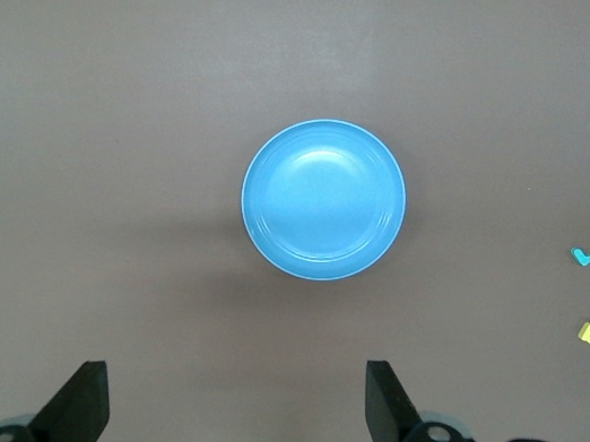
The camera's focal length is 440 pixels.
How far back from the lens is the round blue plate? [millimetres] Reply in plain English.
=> Approximately 545 mm.
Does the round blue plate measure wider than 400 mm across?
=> No.
